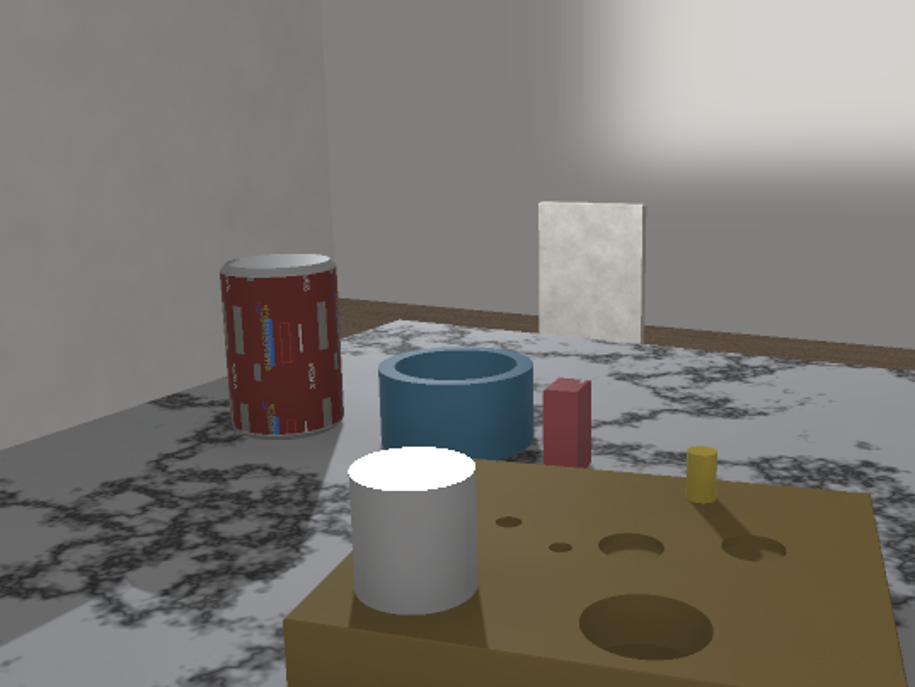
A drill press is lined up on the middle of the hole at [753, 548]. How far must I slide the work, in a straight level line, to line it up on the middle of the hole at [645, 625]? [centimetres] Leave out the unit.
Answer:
8
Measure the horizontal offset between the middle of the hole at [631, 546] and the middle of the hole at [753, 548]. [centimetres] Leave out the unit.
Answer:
5
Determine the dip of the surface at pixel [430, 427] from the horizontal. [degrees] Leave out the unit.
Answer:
90
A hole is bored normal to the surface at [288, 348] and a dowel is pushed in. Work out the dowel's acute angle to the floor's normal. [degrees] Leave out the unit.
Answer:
90
